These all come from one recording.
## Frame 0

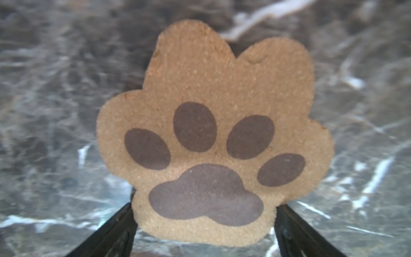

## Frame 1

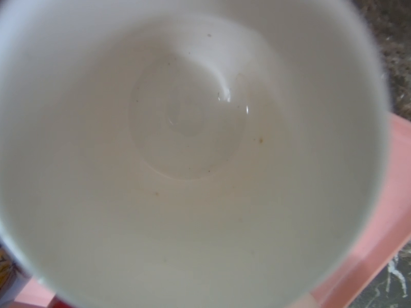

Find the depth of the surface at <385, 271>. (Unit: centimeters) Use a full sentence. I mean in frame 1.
From where the picture was taken, the surface at <385, 271> is about 19.1 cm away.
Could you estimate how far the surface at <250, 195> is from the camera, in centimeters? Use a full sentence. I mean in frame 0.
In camera coordinates, the surface at <250, 195> has a depth of 8.3 cm.
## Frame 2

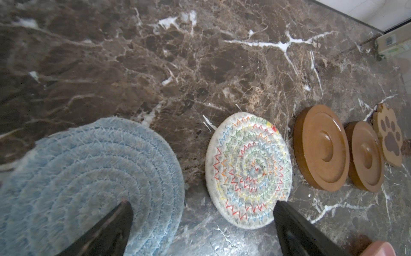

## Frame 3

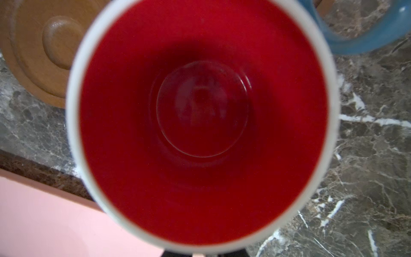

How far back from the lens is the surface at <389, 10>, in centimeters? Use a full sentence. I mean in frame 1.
In camera coordinates, the surface at <389, 10> has a depth of 11.3 cm.
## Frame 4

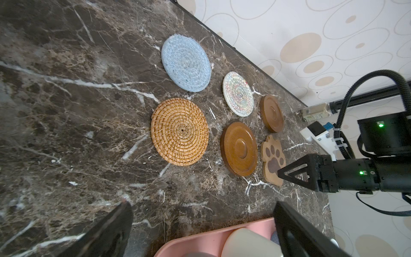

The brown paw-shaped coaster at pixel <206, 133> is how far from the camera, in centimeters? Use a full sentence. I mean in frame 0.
The camera's distance to the brown paw-shaped coaster at pixel <206, 133> comes out to 6.8 cm.
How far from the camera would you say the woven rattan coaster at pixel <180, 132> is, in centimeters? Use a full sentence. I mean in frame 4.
Along the camera's viewing axis, the woven rattan coaster at pixel <180, 132> is 23.5 cm out.
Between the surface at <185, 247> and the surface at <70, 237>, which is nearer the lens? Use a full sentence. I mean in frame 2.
Of the two, the surface at <70, 237> and the surface at <185, 247>, the one nearest the camera is the surface at <70, 237>.
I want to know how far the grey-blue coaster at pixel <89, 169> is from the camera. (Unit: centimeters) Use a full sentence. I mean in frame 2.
Measured from the camera, the grey-blue coaster at pixel <89, 169> is 9.5 cm away.
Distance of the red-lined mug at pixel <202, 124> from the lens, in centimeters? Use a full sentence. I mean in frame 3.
The camera is separated from the red-lined mug at pixel <202, 124> by 12.1 cm.
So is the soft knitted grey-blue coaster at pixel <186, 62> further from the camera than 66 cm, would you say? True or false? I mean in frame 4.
false
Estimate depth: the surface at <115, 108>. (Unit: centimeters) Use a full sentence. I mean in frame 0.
The surface at <115, 108> lies at roughly 6.2 cm from the camera.
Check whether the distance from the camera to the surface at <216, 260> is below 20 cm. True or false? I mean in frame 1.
true
